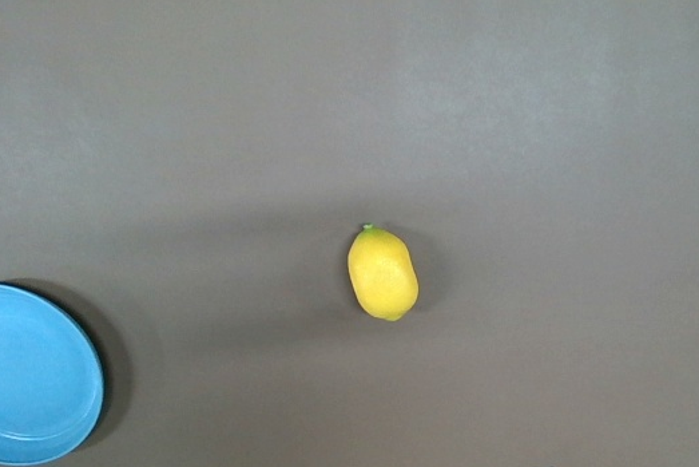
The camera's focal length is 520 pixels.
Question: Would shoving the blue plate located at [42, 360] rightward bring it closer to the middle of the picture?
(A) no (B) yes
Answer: (B) yes

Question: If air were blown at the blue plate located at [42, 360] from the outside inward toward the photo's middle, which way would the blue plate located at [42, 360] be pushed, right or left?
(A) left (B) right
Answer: (B) right

